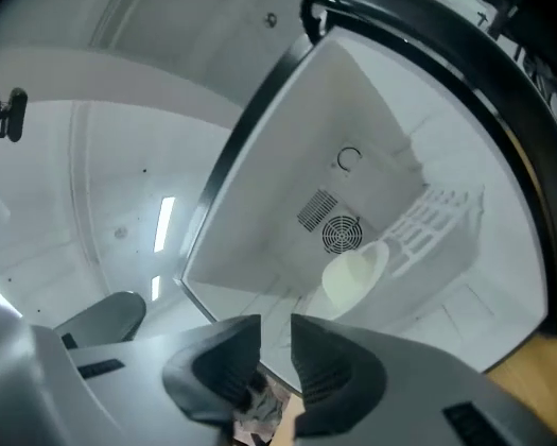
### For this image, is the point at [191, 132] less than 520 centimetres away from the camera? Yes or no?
yes

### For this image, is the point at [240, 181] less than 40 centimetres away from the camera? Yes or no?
yes

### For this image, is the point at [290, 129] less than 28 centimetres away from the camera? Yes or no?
yes

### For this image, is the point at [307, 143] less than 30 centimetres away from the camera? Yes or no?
yes

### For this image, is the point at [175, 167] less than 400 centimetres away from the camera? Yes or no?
yes

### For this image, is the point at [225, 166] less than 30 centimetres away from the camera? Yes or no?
yes

